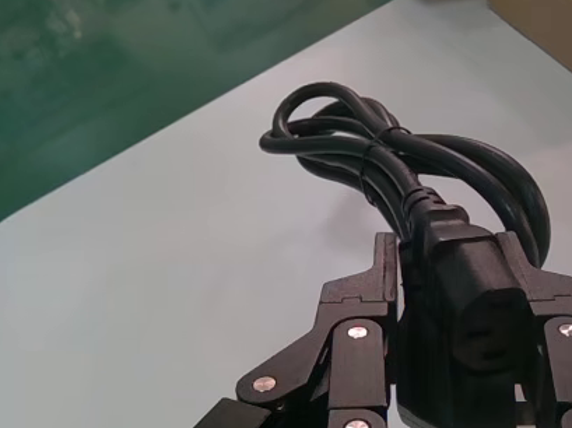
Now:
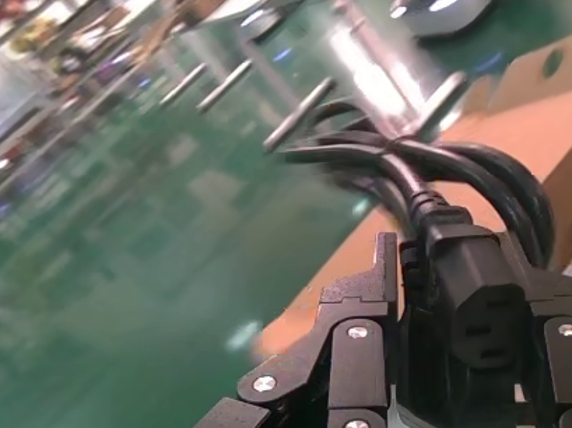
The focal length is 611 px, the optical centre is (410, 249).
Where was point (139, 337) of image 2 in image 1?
[186, 53]
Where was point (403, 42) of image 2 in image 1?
out of view
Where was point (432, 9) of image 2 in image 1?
out of view
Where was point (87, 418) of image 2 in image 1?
[122, 108]
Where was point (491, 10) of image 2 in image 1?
out of view
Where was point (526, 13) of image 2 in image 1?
out of view
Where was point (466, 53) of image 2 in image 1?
out of view
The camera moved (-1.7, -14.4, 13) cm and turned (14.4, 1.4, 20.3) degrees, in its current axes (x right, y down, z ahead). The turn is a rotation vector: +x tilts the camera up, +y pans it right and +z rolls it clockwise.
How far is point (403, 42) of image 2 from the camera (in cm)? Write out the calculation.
In image 1: out of view, so can't triangulate
Depth by eye ~ 281.2 cm
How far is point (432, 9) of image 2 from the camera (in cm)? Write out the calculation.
In image 1: out of view, so can't triangulate
Depth by eye ~ 229.0 cm
